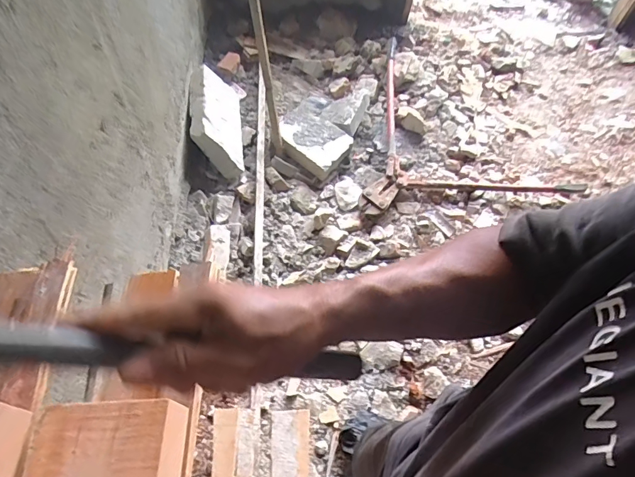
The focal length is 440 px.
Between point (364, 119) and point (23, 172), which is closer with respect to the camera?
point (23, 172)

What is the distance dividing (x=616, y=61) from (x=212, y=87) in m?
2.00

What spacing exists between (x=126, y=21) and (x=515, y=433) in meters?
1.10

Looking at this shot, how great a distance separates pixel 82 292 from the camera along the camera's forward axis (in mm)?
770

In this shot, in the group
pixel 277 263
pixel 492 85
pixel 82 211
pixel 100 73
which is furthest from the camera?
pixel 492 85

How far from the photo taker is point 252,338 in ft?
0.80

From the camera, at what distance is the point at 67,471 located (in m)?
0.33

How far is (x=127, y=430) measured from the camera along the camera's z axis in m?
0.34

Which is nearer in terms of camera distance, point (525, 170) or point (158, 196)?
point (158, 196)

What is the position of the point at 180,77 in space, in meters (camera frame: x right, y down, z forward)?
(-0.457, -0.537, 1.469)

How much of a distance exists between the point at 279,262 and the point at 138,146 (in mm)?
584

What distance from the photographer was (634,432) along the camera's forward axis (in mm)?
181

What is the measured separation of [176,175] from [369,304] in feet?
4.04

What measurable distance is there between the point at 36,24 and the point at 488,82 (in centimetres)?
179.1

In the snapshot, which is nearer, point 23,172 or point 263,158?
point 23,172

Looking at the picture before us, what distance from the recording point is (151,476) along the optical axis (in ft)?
1.06

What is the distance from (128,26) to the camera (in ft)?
3.31

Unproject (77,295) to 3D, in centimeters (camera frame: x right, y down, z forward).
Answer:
(-41.6, 9.8, 76.1)

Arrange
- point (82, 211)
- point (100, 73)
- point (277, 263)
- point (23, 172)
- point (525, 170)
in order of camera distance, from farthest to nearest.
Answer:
1. point (525, 170)
2. point (277, 263)
3. point (100, 73)
4. point (82, 211)
5. point (23, 172)

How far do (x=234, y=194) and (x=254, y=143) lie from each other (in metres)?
0.23

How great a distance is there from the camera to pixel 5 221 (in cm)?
56.6

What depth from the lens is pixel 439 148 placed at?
1.71m

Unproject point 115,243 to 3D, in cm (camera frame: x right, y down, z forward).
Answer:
(-42.1, 1.1, 91.8)
